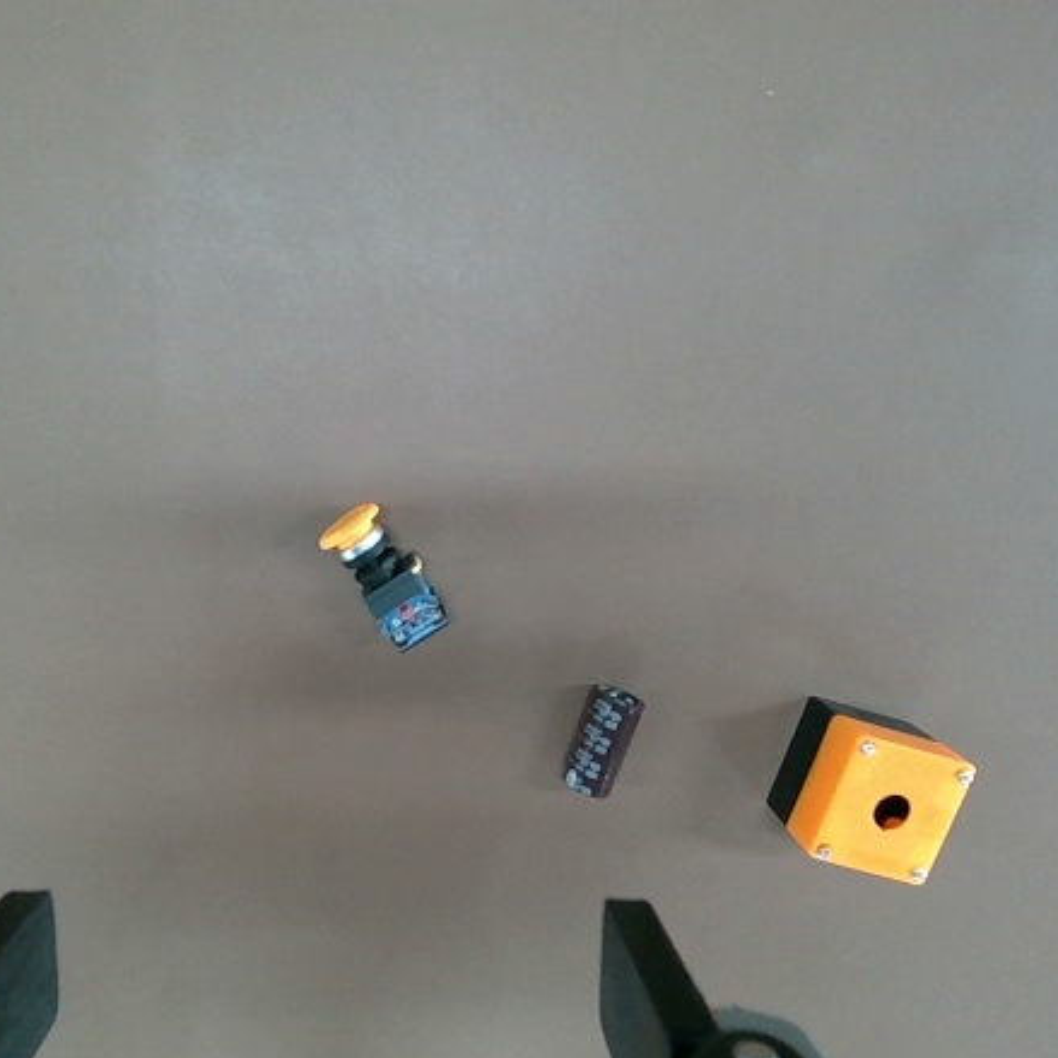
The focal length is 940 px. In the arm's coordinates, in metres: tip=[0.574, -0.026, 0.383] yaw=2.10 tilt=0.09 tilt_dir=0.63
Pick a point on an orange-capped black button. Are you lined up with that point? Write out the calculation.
Orange-capped black button: at (389, 582)
Going straight down, the gripper lands at: (366, 557)
Error right in the picture ≈ 0.012 m
Error up in the picture ≈ -0.014 m
Picture right, in the arm's axes = (cos(yaw), sin(yaw)) = (cos(2.10), sin(2.10)) = (-0.505, 0.863)
Picture up, in the arm's axes = (-sin(yaw), cos(yaw)) = (-0.863, -0.505)
Move = error right × picture right + error up × picture up = 0.012 × (-0.505, 0.863) + (-0.014) × (-0.863, -0.505) = (0.006, 0.017) m
Goal = tip + move = (0.574, -0.026) + (0.006, 0.017) = (0.580, -0.009) m
Distance to move = √(0.006² + 0.017²) = 0.018 m
Lined up (within 0.02 m)? 0.018 < 0.02, so yes
